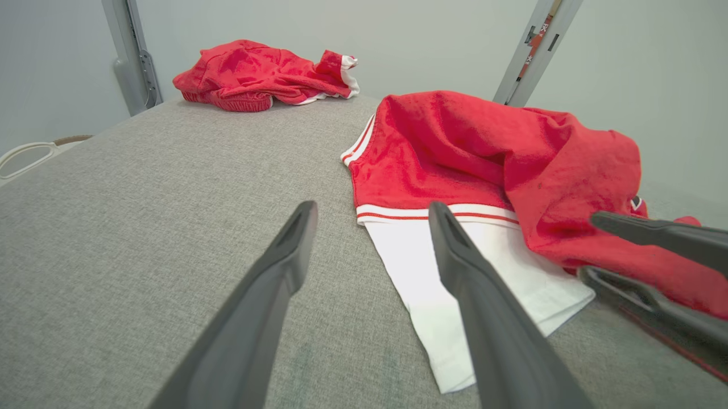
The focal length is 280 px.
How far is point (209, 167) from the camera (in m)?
0.246
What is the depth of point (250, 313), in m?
0.064
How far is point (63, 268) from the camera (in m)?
0.164
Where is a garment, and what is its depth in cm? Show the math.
Pixel: (243, 72)
Edges: (177, 75), (350, 75)
Apparent span = 350 - 177 = 173 px
Physical span ≈ 21.4 cm
Distance from the camera = focal length · physical span / apparent span = 280 · 21.4 / 173 = 34.6 cm
